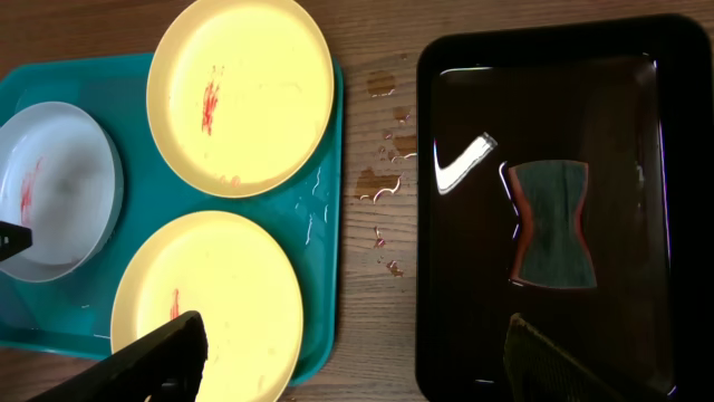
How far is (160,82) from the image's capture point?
0.344 meters

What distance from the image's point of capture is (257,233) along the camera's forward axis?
1.031 ft

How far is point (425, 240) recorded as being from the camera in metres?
0.293

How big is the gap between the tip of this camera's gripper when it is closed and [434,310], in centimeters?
21.4

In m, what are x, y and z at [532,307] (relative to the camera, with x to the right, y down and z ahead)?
(0.137, 0.083, 0.275)

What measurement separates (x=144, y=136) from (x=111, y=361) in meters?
0.365

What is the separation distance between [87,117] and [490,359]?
0.442 m

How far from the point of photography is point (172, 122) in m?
0.349

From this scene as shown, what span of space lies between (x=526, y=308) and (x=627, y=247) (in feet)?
0.280

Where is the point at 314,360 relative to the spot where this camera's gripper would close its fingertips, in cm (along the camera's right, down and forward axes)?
(-3.3, 10.1, 21.1)

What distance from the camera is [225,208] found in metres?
0.344

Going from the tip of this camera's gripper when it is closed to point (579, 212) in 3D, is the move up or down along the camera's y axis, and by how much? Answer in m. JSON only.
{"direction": "up", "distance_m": 0.025}

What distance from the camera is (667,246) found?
0.257m

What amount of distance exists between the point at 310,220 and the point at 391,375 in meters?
0.147

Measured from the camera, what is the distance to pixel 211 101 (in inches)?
13.60

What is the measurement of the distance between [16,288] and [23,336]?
2.17 inches

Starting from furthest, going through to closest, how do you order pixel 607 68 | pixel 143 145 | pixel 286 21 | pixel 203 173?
pixel 143 145
pixel 203 173
pixel 286 21
pixel 607 68

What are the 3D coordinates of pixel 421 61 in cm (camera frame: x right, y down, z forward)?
(5.1, -10.4, 27.4)

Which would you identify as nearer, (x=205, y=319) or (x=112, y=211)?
(x=205, y=319)

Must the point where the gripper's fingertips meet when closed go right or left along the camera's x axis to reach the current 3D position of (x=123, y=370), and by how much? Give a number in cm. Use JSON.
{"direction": "left", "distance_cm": 4.1}

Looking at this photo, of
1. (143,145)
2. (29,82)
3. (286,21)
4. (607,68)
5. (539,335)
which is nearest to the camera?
(539,335)

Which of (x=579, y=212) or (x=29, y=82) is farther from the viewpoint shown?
(x=29, y=82)

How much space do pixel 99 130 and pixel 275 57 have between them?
0.197 metres

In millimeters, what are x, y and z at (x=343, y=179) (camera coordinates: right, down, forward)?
(-9, -18, 322)

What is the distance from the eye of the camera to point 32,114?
1.266 ft

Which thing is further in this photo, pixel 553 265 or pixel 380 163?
pixel 380 163

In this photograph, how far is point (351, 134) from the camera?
12.75 inches
